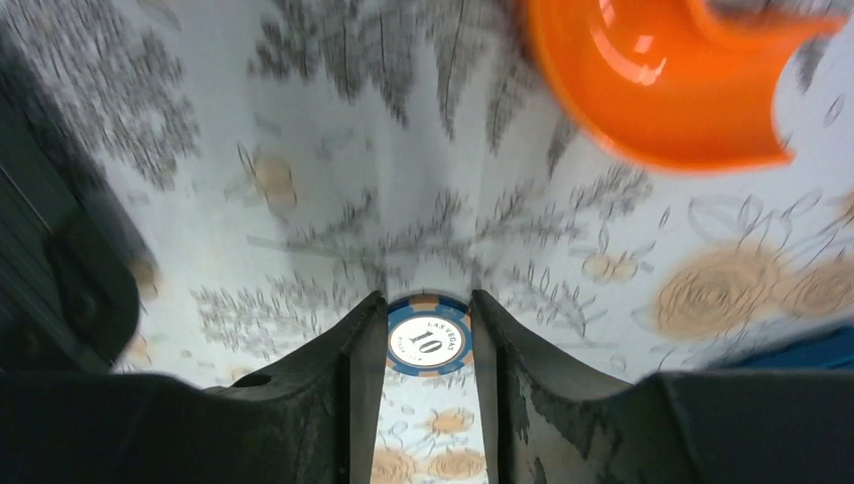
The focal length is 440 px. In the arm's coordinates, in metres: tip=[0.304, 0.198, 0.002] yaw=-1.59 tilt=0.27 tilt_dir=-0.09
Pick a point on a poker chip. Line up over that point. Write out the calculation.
Poker chip: pixel (428, 318)
Spot straight below the gripper: (428, 300)
Error right in the image: about 0.000 m
Error up in the image: about -0.007 m
Image right, in the arm's axes = (cos(yaw), sin(yaw)) = (cos(-1.59), sin(-1.59)) = (-0.019, -1.000)
Image up, in the arm's axes = (-sin(yaw), cos(yaw)) = (1.000, -0.019)
Move = error right * image right + error up * image up = 0.000 * (-0.019, -1.000) + (-0.007) * (1.000, -0.019) = (-0.007, 0.000) m
Target = tip + move = (0.304, 0.198) + (-0.007, 0.000) = (0.297, 0.198) m
Distance to move = sqrt((-0.007)^2 + 0.000^2) = 0.007 m
Lined up before moving (within 0.02 m)? 0.007 < 0.02, so yes
